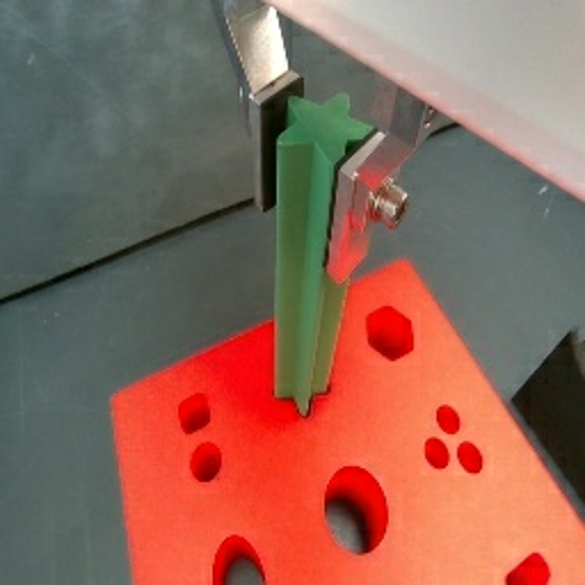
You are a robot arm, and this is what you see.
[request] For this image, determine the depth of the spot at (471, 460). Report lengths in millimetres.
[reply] Roughly 219 millimetres.
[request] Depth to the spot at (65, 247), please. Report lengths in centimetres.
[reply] Roughly 32.7 centimetres from the viewpoint.
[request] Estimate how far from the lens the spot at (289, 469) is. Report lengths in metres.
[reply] Estimated at 0.208 metres.
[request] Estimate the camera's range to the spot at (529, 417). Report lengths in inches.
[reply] Around 10.8 inches.
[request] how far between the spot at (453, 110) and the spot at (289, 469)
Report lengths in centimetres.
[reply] About 17.5 centimetres apart.
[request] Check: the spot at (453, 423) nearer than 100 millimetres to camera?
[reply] No.
